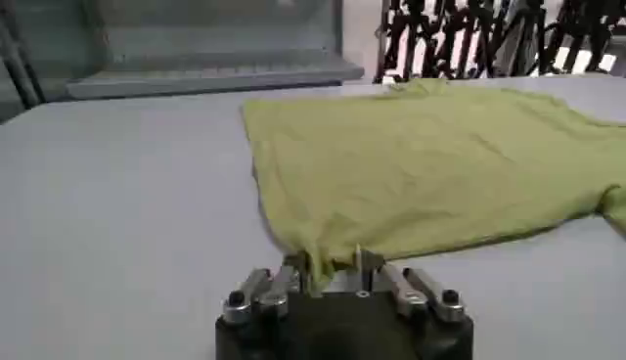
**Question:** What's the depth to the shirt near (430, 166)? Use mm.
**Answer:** Estimated at 349 millimeters.

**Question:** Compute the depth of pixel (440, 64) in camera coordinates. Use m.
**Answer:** Somewhere near 1.278 meters.

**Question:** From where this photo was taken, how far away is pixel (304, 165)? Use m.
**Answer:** It's 0.350 meters away.

